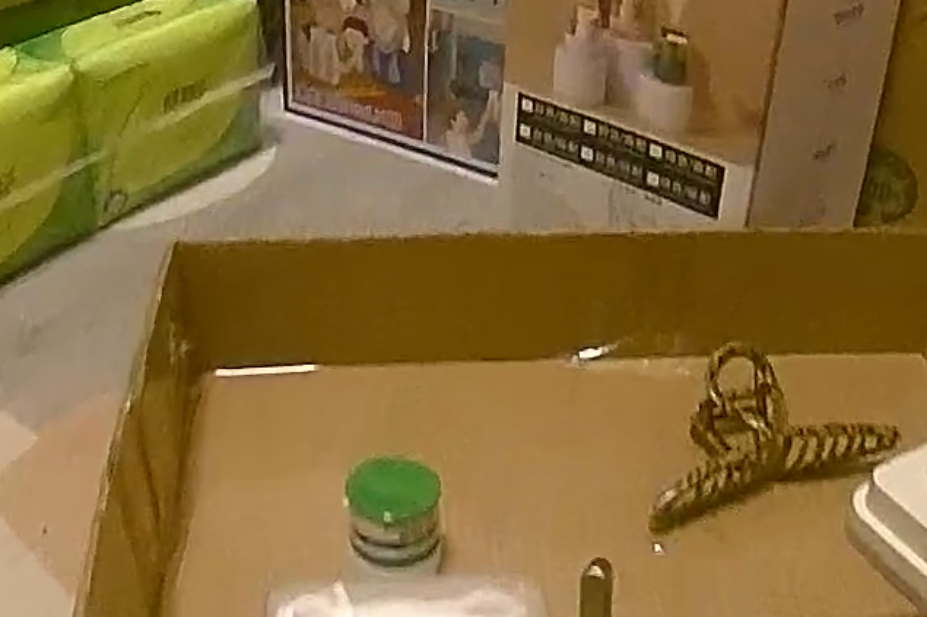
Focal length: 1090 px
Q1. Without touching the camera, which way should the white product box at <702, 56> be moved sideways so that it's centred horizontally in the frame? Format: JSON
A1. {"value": "left"}

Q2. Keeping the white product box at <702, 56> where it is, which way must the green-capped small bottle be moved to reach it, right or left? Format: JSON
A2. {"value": "right"}

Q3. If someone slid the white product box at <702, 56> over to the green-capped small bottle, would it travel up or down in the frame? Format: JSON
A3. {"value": "down"}

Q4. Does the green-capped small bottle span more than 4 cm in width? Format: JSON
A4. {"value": false}

